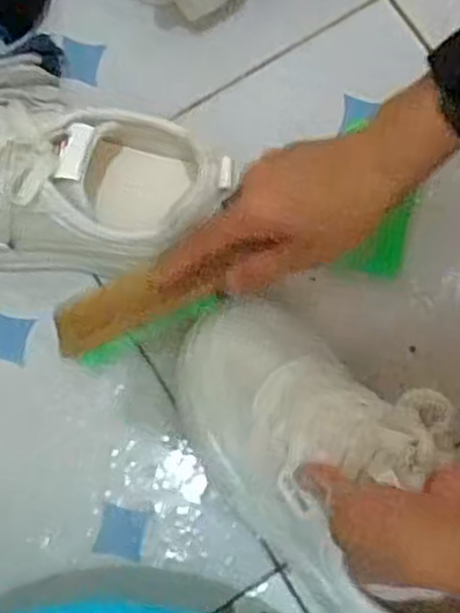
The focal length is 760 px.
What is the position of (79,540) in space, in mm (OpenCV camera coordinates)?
(-99, 152, 493)

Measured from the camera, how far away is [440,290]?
538mm

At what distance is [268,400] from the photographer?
42.6 cm

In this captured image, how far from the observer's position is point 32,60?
516mm

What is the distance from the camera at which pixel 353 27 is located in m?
0.566

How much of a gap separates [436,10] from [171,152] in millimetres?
248

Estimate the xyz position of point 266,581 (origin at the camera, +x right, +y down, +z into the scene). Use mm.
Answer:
(23, 177, 495)

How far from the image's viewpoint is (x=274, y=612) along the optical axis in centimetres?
49.2

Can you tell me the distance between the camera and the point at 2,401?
0.509m

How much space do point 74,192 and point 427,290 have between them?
0.262 meters

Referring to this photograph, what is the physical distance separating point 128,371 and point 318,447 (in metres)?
0.157

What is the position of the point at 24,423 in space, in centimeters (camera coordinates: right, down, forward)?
(-13.9, 7.8, 50.9)

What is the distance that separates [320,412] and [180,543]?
5.88 inches

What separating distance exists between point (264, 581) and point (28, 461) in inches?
6.83

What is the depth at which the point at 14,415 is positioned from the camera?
50.9 cm

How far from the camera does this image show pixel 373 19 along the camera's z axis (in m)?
0.568

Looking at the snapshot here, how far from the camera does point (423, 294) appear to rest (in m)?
0.537
